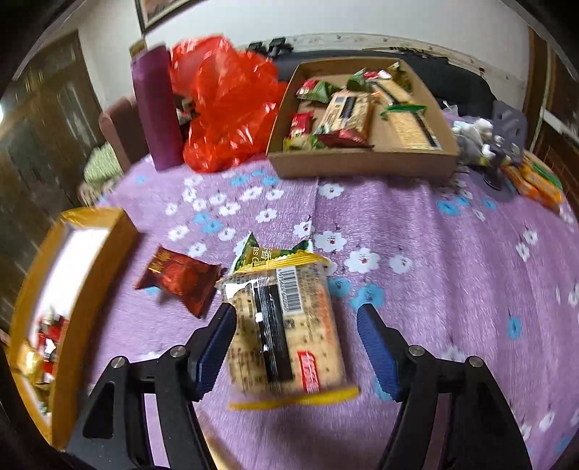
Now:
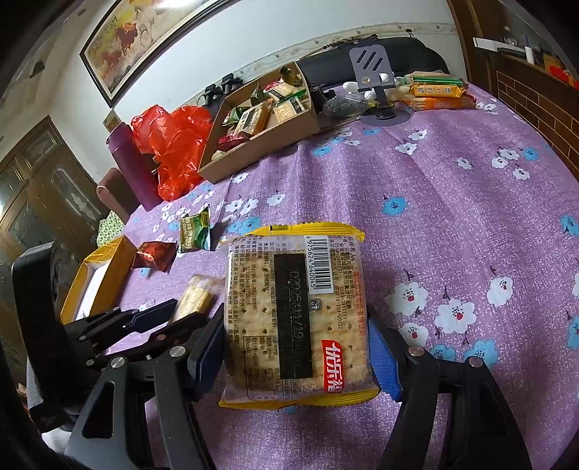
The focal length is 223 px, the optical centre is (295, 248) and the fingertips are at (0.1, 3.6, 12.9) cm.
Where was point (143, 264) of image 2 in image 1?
[156, 284]
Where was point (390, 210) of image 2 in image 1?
[511, 331]
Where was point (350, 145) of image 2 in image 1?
[479, 219]
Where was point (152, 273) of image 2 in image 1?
[168, 300]
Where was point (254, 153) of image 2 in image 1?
[363, 167]
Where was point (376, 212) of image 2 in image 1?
[505, 332]
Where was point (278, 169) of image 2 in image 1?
[396, 209]
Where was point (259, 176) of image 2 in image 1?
[372, 211]
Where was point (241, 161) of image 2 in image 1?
[339, 168]
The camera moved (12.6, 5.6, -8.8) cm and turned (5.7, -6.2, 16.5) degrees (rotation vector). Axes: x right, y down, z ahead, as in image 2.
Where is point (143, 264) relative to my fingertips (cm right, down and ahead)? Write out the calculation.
In image 1: (156, 284)
Lens distortion: too large to triangulate
Depth by eye ≈ 25.5 cm
Right of the camera ≈ -21.0 cm
Down from the camera ≈ 2.1 cm
From the fingertips = (right, down, depth) - fingertips = (-21.0, 2.1, 25.5) - (0.1, 3.6, 12.9) = (-21.1, -1.5, 12.6) cm
If I closed now, would that point be between the fingertips? no
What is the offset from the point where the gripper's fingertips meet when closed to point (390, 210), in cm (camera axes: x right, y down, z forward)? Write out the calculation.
In image 1: (511, 331)
Lens distortion: too large to triangulate
Depth by eye ≈ 16.8 cm
Right of the camera ≈ 7.7 cm
Down from the camera ≈ -3.1 cm
From the fingertips = (right, down, depth) - fingertips = (7.7, -3.1, 16.8) - (0.1, 3.6, 12.9) = (7.6, -6.7, 3.9) cm
If I closed now, would that point be between the fingertips? no
